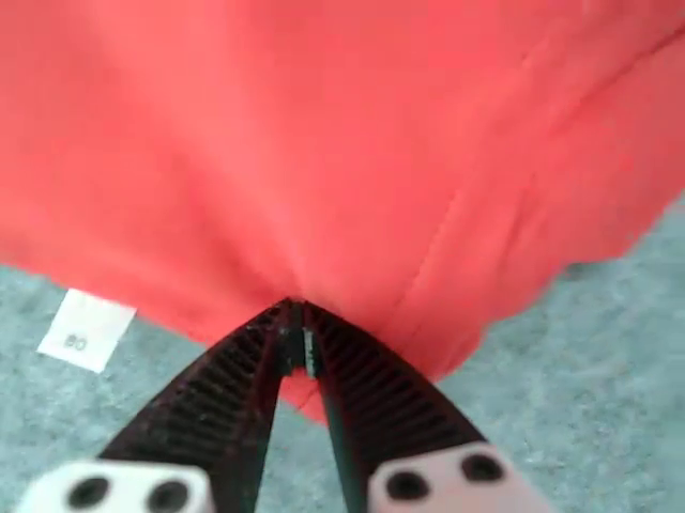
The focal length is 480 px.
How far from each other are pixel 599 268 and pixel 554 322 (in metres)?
0.020

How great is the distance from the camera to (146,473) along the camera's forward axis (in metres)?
0.075

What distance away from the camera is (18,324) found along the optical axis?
144 millimetres

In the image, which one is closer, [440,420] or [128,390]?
[440,420]

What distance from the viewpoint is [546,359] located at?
14.7cm

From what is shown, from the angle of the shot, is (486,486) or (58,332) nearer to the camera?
(486,486)

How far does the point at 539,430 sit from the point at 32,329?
0.160 metres

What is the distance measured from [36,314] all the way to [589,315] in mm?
161

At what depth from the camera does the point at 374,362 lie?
0.336ft

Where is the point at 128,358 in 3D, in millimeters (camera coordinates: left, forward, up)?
(62, 147, -33)

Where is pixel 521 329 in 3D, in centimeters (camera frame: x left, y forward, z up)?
(-5.5, 14.4, -2.4)

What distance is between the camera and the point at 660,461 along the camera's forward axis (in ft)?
0.535

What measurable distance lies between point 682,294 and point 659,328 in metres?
0.012

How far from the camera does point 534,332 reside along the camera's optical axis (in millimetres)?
144

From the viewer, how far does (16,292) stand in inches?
5.49

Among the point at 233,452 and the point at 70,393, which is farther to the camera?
the point at 70,393

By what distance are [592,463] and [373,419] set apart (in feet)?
0.383

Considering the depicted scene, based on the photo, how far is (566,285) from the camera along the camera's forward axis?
0.139 m

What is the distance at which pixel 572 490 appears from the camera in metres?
0.168

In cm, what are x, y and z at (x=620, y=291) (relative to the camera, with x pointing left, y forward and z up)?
(-8.1, 13.9, -1.2)
